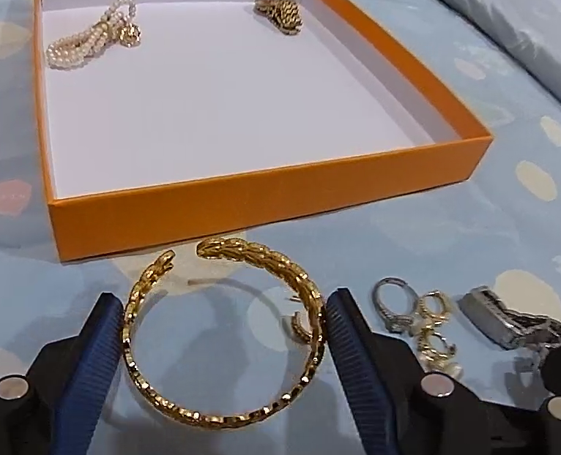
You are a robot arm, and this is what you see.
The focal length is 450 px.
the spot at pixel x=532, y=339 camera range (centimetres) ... 16.1
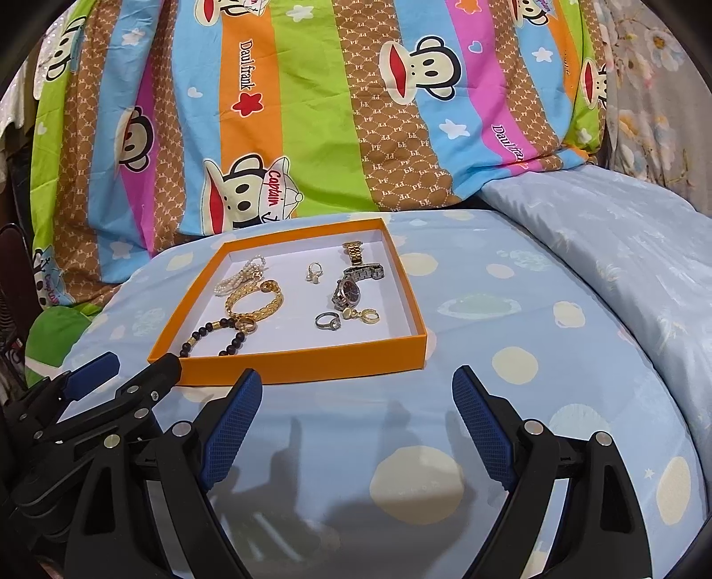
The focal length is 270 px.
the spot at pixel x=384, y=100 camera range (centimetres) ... 46.5
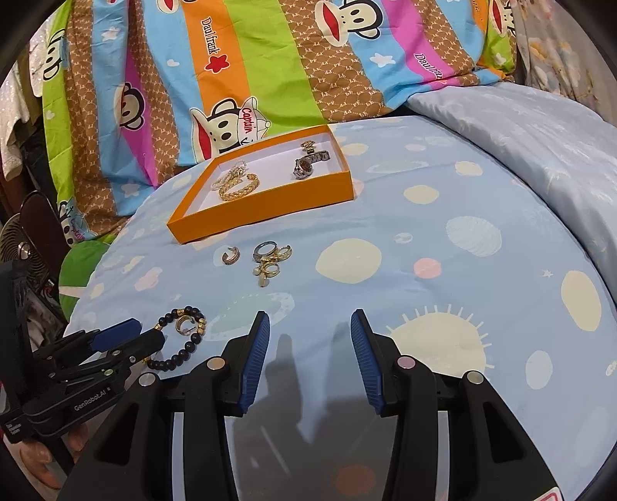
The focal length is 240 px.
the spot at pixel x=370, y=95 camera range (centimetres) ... 41.4
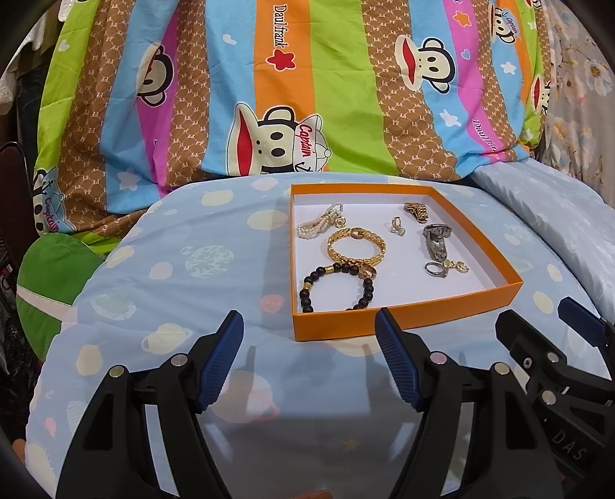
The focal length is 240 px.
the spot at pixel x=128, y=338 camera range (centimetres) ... 14.7
